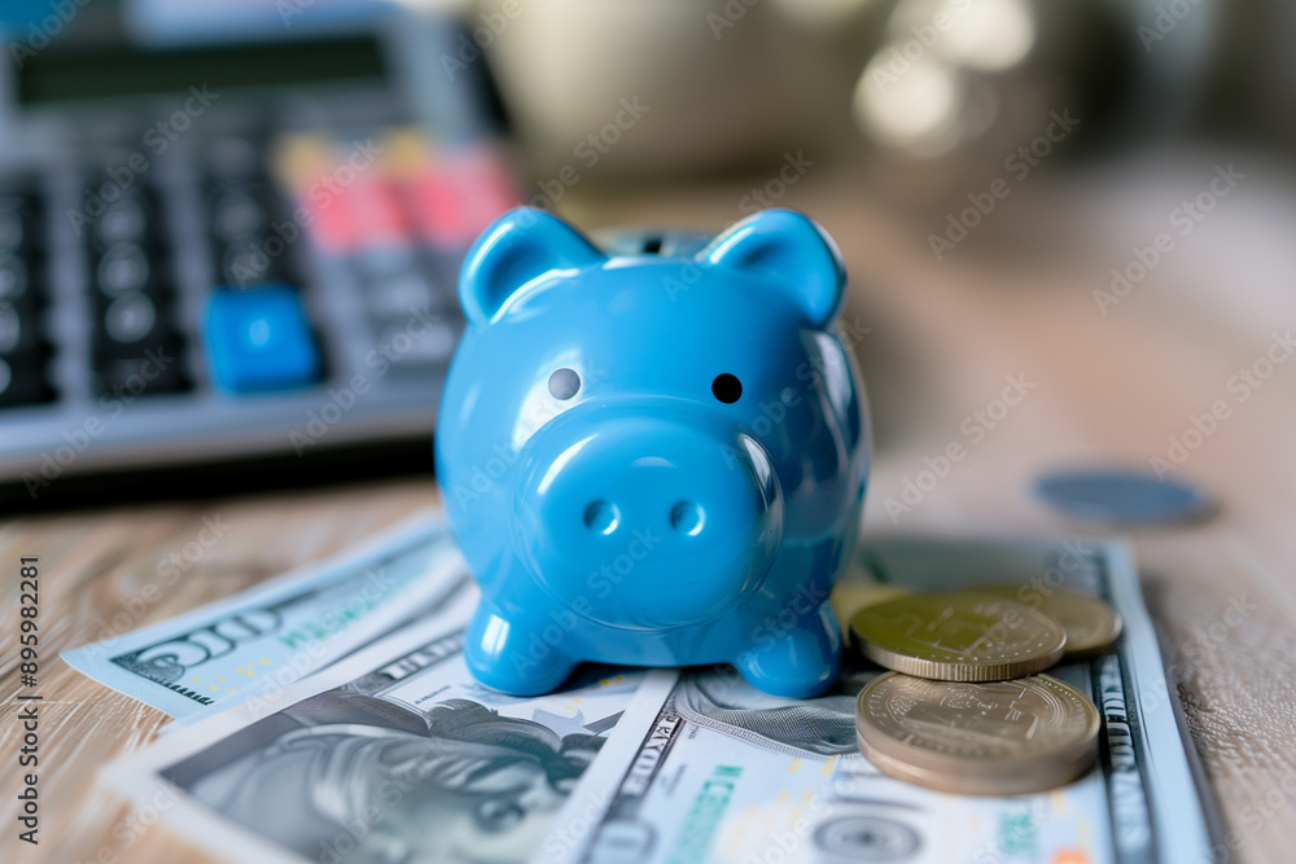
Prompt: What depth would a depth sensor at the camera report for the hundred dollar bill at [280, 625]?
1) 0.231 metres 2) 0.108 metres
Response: 1

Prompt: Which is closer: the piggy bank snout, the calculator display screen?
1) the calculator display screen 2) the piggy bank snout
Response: 2

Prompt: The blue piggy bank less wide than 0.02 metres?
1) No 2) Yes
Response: 1

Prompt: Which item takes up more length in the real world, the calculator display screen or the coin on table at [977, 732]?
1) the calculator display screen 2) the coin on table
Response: 1

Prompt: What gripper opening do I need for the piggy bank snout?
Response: 0.028 metres.

